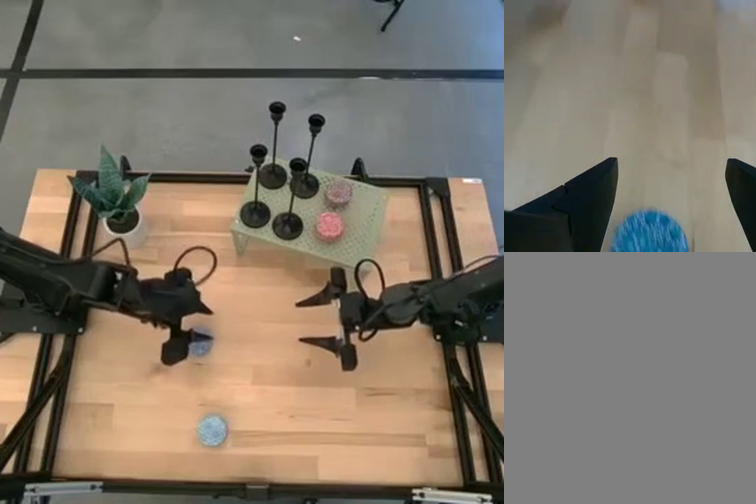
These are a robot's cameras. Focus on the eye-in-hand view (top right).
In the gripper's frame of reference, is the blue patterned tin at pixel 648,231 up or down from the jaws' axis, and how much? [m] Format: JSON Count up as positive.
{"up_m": -0.085}
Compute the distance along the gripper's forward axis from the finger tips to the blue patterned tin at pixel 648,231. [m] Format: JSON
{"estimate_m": 0.046}
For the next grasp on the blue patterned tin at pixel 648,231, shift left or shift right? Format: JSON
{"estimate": "left"}
